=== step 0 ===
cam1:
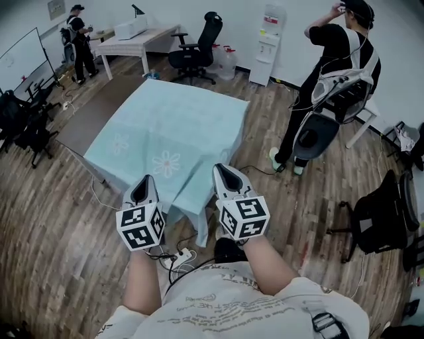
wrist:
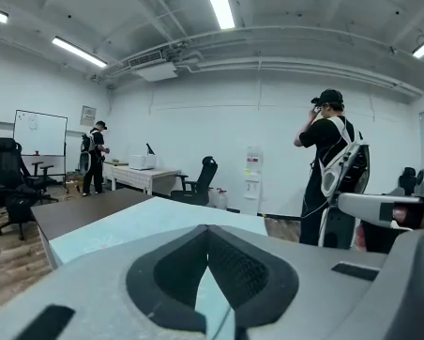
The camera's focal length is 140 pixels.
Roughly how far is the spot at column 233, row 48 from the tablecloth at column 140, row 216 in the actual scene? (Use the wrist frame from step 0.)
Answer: 3.12 metres
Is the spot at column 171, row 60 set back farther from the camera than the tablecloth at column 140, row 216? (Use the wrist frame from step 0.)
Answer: Yes
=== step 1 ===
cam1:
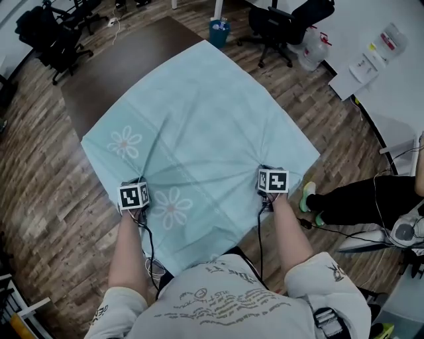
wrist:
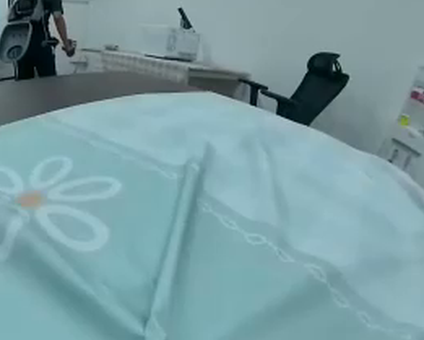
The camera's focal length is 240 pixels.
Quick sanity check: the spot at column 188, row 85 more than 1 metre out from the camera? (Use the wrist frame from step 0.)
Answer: Yes
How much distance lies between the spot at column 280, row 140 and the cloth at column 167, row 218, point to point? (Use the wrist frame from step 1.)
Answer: 0.31 metres
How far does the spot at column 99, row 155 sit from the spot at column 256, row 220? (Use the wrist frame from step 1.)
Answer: 0.18 metres
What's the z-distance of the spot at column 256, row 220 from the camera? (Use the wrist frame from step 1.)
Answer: 0.22 metres
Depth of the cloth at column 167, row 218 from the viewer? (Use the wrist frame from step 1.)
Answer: 0.19 metres
